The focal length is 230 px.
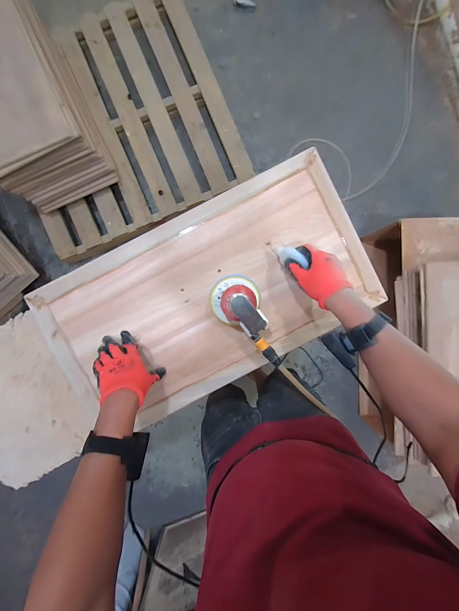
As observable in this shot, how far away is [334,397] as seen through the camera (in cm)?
130.0

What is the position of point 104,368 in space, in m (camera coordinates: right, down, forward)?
(-0.247, 0.126, 0.449)

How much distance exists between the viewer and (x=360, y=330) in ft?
1.194

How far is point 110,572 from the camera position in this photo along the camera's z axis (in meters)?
0.266

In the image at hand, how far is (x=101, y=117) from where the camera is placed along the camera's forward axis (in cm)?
116.2

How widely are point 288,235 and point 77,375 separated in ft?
1.942

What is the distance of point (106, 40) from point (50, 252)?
3.740ft

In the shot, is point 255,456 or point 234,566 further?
point 255,456

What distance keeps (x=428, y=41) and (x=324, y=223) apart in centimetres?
176.1

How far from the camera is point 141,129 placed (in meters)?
1.187

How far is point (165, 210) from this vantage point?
120.9 cm

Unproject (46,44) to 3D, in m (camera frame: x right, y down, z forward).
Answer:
(-0.795, -1.135, 0.986)

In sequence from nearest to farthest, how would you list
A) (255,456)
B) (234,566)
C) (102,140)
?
(234,566), (255,456), (102,140)

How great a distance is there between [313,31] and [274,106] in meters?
0.481

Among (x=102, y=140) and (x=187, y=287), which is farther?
(x=102, y=140)

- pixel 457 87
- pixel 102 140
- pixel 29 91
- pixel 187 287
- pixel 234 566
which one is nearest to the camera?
pixel 234 566

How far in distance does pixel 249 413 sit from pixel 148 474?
3.785ft

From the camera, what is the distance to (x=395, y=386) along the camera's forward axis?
33.6 centimetres

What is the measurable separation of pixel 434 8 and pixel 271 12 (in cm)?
89.3

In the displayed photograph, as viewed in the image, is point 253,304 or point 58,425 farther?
point 58,425

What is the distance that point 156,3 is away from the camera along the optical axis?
3.877 feet

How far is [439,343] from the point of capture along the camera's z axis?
0.794 m

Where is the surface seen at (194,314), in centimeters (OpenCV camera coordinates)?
(-8.1, 2.0, 53.0)
